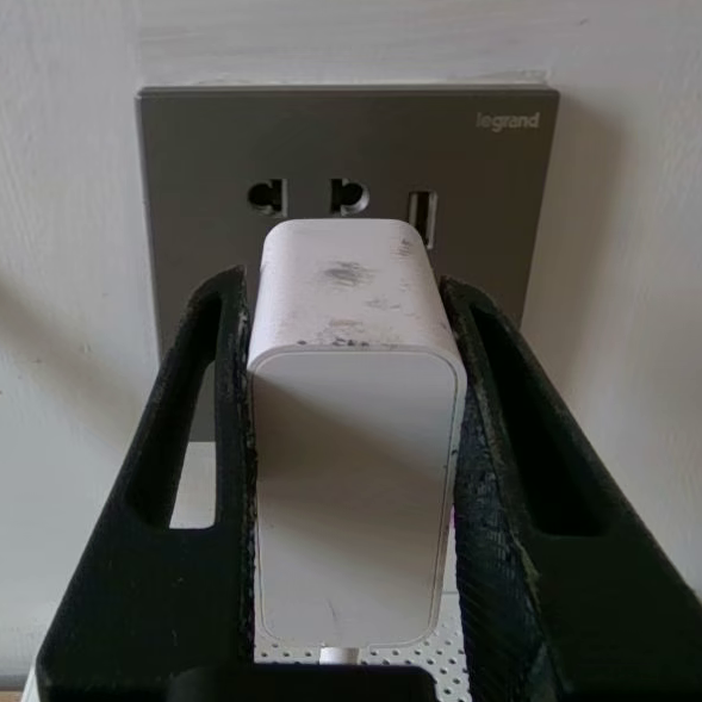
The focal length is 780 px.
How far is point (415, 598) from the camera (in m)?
0.119
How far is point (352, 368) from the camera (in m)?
0.101
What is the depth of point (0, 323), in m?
0.183
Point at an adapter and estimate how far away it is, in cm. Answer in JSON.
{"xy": [353, 418], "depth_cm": 10.4}
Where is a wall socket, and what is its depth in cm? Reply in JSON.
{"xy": [348, 150], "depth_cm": 15.8}
